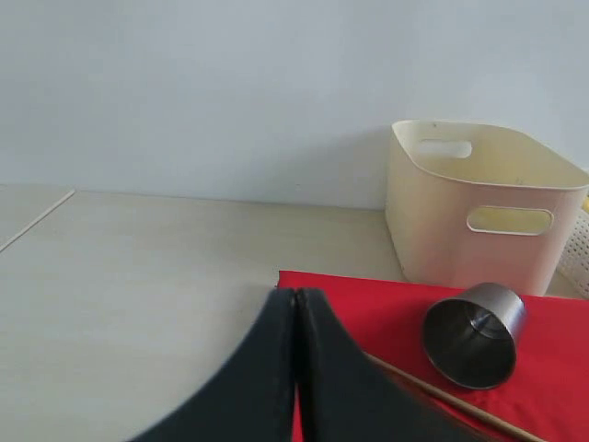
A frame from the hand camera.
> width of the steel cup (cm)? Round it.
8 centimeters.
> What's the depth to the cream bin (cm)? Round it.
43 centimeters.
